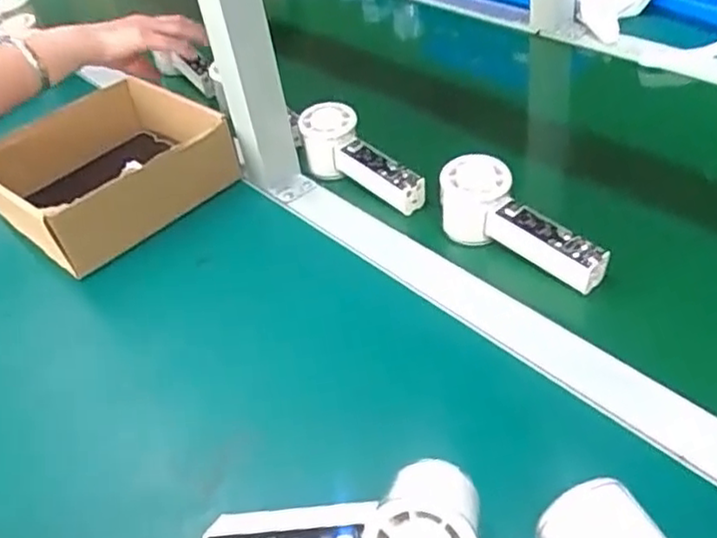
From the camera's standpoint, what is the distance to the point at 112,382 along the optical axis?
2.707 ft

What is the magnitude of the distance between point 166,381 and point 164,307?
102 millimetres

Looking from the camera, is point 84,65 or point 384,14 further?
point 384,14

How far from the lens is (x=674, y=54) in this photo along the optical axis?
81.8cm

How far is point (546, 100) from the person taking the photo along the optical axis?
983 mm

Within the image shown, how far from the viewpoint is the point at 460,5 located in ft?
3.61

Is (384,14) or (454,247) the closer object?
(454,247)

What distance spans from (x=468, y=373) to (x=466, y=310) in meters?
0.05

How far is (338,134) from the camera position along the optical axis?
26.60 inches

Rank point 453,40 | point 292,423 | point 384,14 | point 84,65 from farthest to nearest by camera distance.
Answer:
1. point 384,14
2. point 453,40
3. point 84,65
4. point 292,423

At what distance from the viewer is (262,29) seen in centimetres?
64.7

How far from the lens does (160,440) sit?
2.734 feet

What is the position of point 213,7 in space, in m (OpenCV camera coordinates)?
(-0.135, -0.245, 0.646)

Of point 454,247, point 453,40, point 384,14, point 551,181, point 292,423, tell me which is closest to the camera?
point 454,247

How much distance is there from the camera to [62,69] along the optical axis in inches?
34.60

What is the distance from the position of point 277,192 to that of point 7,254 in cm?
31.7

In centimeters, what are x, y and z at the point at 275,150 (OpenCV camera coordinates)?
(-9.0, -12.9, 75.3)

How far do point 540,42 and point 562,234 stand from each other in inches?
18.66

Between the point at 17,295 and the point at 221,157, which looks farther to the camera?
the point at 17,295

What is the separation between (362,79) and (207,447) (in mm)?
530

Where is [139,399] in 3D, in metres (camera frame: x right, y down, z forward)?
(-0.260, 0.155, 0.835)

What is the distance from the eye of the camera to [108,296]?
765 millimetres

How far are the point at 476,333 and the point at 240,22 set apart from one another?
0.36 metres
